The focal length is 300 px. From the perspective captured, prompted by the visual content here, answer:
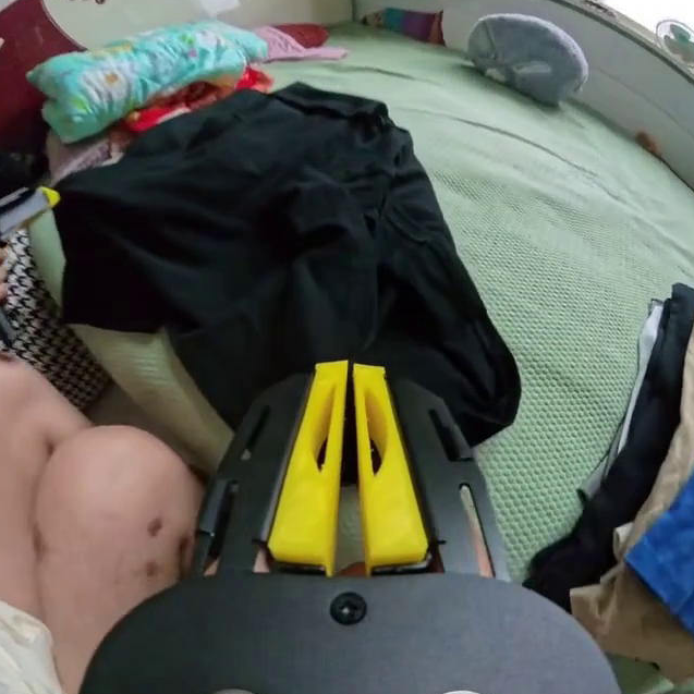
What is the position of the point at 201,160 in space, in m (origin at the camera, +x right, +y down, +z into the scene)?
(-0.148, -0.191, 0.260)

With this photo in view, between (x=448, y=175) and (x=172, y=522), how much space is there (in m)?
0.459

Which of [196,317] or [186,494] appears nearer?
[186,494]

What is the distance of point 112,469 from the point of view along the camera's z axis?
0.541ft

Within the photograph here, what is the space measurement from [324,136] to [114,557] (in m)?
0.441

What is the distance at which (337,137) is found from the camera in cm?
32.3

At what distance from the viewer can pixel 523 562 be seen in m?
0.157

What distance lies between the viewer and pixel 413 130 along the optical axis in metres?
0.397

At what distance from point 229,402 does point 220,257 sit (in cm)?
13.8

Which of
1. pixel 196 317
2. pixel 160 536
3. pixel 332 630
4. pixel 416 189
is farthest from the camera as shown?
pixel 416 189

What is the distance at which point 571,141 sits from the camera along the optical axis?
0.491 metres

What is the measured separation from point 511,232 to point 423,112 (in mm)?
316

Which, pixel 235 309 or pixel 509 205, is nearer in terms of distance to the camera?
pixel 235 309

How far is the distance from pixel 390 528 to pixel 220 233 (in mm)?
293

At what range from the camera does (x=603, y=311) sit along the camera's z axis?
25.0 centimetres

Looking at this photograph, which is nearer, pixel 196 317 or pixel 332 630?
pixel 332 630

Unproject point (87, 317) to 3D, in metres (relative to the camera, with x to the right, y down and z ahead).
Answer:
(-0.290, -0.040, 0.269)

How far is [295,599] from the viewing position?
0.042 m

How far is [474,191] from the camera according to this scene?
334 mm

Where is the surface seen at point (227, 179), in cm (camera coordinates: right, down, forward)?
(-11.9, -16.8, 26.7)

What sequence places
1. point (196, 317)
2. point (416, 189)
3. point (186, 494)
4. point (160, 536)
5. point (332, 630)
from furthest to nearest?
1. point (416, 189)
2. point (196, 317)
3. point (186, 494)
4. point (160, 536)
5. point (332, 630)

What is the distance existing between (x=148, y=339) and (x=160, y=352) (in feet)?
0.079

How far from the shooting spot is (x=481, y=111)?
18.69 inches
